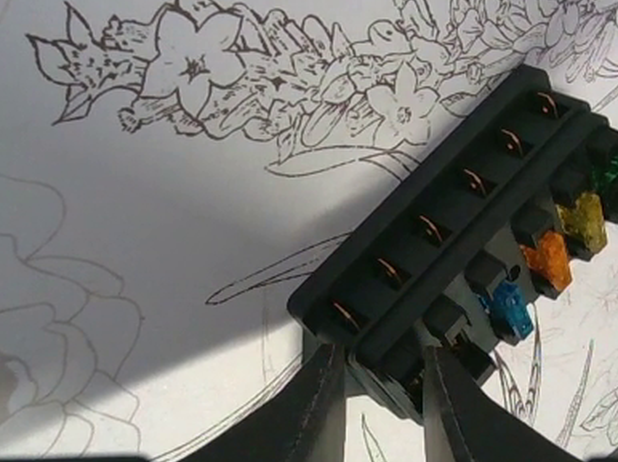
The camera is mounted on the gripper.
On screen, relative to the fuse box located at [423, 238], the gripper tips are lower.
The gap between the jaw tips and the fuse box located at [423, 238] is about 3.3 cm.
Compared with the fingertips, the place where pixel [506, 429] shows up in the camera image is lower.
